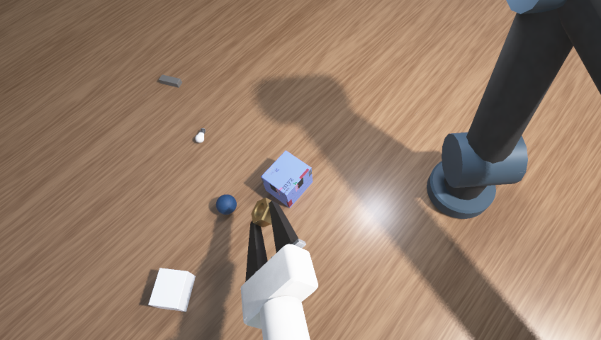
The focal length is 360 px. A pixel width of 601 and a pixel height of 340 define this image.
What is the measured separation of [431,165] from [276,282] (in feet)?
1.453

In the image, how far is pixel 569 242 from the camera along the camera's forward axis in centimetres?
63.3

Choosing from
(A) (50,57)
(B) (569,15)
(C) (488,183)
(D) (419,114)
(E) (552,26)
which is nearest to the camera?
(B) (569,15)

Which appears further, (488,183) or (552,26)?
(488,183)

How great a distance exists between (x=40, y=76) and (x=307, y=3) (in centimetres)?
73.8

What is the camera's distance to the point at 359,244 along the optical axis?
0.659 metres

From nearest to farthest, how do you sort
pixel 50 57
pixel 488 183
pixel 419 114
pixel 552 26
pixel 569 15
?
pixel 569 15, pixel 552 26, pixel 488 183, pixel 419 114, pixel 50 57

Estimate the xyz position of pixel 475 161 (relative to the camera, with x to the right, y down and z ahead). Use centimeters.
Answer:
(26.5, -1.2, 54.2)

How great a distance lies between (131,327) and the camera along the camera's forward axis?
0.619m

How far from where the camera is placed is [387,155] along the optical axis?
29.32 inches

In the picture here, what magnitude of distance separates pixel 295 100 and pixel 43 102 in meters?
0.631

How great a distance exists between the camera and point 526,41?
39.6 cm

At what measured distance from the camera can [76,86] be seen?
0.908 meters

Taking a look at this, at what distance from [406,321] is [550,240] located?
11.89 inches

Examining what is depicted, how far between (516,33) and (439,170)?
1.042 ft

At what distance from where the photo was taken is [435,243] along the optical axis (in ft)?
2.132

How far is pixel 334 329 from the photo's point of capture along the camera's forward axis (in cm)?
59.4

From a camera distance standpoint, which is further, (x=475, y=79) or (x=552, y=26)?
(x=475, y=79)

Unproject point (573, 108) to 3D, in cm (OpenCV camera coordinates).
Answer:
(58.5, -13.2, 76.6)

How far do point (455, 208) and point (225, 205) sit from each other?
42.4 cm

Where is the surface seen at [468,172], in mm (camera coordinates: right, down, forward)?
(257, 4, 547)

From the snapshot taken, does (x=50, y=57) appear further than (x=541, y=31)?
Yes

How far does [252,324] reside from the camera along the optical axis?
447mm
